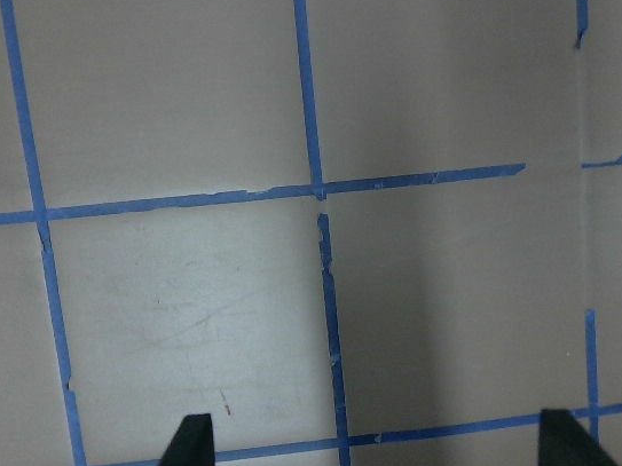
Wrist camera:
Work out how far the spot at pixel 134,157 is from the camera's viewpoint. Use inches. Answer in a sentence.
I'd say 18.2 inches.
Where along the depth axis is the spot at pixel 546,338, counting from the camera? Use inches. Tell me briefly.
19.3 inches from the camera.
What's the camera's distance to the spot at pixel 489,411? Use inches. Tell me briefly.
Roughly 19.5 inches from the viewpoint.
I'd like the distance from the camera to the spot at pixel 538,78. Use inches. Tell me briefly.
Estimated at 18.2 inches.
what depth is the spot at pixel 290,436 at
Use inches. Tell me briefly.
About 19.5 inches from the camera.
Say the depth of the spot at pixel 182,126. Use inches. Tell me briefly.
Somewhere near 18.1 inches.
